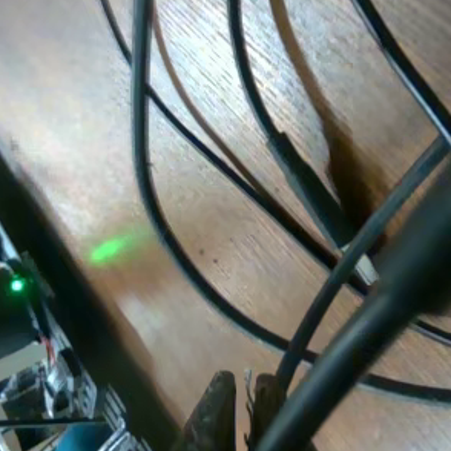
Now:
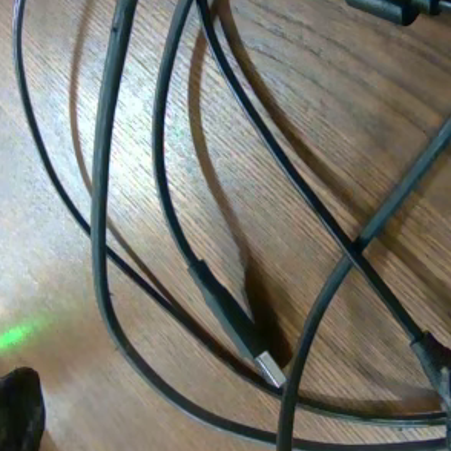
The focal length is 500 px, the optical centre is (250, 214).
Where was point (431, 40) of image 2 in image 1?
out of view
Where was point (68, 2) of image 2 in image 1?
out of view
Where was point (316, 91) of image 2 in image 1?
out of view
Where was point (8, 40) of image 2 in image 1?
out of view
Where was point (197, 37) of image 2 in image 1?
out of view
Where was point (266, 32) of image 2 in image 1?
out of view
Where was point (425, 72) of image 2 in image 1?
out of view
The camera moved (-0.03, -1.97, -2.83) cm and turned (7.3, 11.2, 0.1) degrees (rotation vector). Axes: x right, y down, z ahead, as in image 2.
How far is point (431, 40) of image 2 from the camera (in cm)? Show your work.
Same point in image 1: out of view, so can't triangulate
Depth ≈ 11.7 cm
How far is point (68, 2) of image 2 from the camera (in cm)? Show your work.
Same point in image 1: out of view, so can't triangulate
Depth ≈ 19.6 cm
